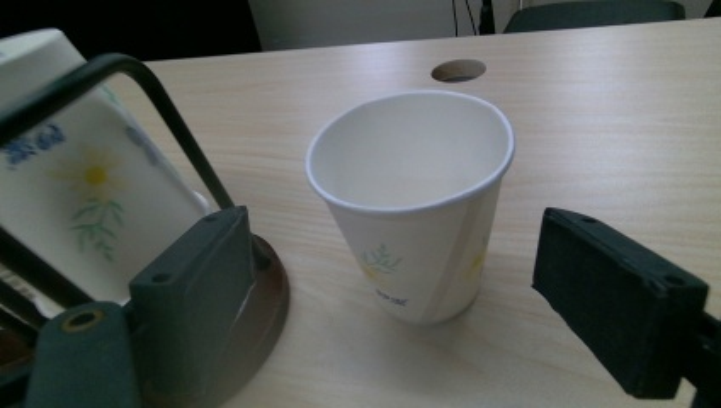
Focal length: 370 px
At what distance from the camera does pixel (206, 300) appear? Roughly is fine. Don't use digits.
Three inches.

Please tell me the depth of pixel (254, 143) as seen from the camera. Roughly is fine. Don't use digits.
Thirteen inches.

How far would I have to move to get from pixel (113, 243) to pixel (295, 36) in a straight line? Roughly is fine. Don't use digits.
Sixty-seven inches.

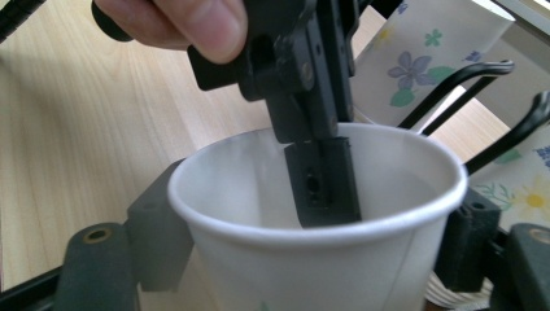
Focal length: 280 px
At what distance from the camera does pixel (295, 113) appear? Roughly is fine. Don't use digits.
Three inches.

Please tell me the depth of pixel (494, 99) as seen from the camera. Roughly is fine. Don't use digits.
Fifty-one inches.

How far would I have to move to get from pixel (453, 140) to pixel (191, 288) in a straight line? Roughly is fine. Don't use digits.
Fourteen inches.

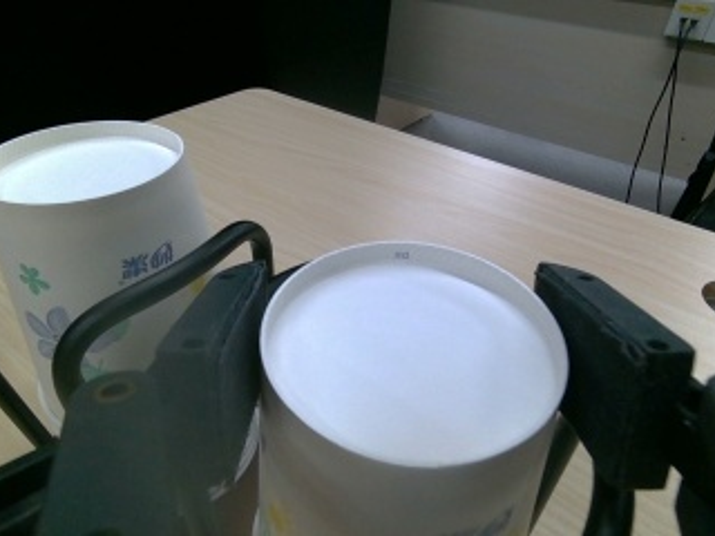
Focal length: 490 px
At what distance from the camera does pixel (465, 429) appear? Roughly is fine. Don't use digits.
Three inches.

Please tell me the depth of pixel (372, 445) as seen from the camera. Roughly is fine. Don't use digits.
Three inches.

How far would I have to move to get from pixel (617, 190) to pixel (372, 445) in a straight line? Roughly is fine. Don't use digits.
Sixty-one inches.

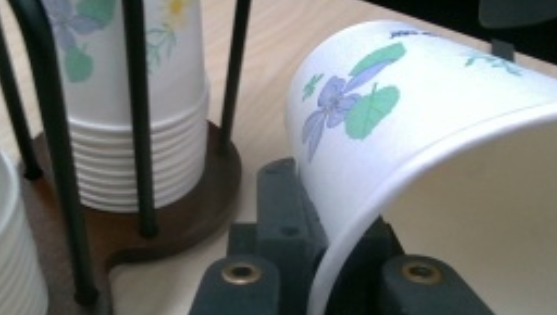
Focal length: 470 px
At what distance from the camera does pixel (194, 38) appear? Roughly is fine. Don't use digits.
Seven inches.

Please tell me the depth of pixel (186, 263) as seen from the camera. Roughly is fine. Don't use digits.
Eight inches.

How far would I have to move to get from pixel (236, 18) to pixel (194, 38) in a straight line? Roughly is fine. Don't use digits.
One inch.

